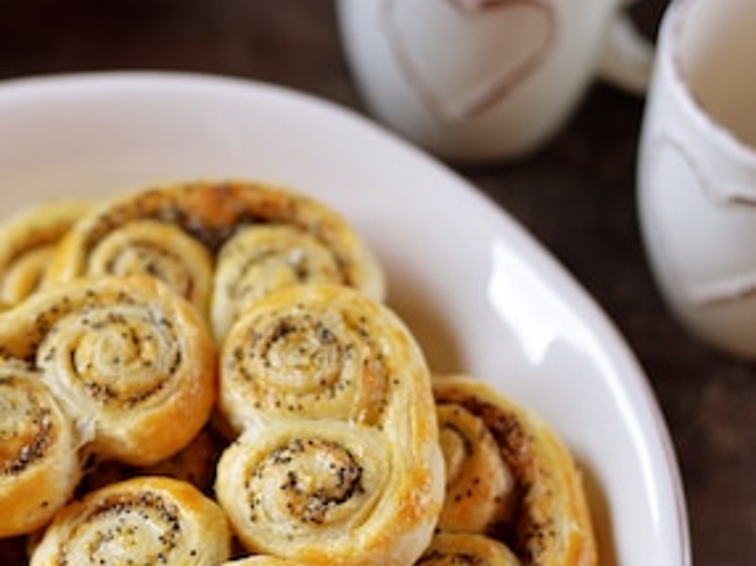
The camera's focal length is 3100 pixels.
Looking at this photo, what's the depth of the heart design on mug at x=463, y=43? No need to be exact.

787 millimeters

